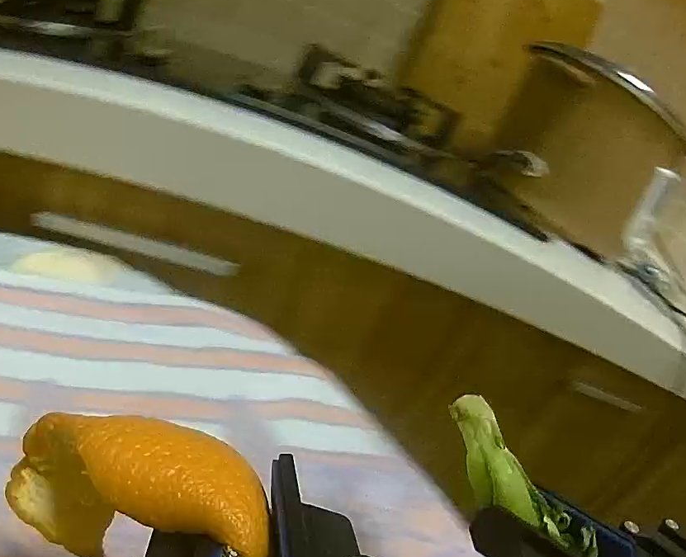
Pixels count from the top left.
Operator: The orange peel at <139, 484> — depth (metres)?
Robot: Around 0.084 metres.
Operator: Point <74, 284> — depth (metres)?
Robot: Around 0.271 metres.
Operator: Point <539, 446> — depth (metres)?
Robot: Around 0.542 metres.
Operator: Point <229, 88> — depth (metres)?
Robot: Around 0.393 metres.
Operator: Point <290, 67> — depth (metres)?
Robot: Around 0.831 metres.
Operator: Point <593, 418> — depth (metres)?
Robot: Around 0.534 metres.
